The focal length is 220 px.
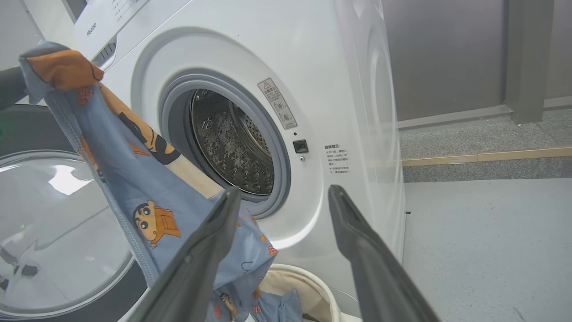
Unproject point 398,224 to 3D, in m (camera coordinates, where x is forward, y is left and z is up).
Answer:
(0.601, -0.317, -0.176)

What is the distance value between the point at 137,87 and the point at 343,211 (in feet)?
1.808

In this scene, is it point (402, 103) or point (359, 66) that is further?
point (402, 103)

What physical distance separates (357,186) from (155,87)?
0.448 m

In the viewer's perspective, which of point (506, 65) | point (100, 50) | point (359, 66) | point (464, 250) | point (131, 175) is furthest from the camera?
point (506, 65)

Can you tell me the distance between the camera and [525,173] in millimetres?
750

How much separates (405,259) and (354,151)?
1.725ft

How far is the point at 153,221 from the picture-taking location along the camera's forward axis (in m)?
0.244

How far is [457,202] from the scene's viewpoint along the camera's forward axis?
0.779m

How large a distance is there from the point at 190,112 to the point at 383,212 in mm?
493

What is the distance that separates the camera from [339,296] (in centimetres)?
48.6

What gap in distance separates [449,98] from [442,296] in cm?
87.9

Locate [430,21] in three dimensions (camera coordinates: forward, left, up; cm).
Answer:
(90.3, -62.2, 58.8)

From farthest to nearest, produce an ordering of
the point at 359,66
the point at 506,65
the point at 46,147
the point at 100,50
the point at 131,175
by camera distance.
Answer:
the point at 506,65
the point at 100,50
the point at 46,147
the point at 359,66
the point at 131,175

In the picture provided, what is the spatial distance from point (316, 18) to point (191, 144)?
1.461 feet

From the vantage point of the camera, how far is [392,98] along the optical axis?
576 millimetres

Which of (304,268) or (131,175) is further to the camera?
(304,268)

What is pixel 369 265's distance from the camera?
0.068 metres

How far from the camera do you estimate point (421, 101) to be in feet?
3.480

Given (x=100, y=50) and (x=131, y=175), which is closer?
(x=131, y=175)

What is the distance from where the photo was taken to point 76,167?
422mm

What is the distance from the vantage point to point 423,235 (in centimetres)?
70.1

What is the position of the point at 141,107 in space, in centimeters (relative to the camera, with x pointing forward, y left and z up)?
(51.2, 33.2, 12.5)
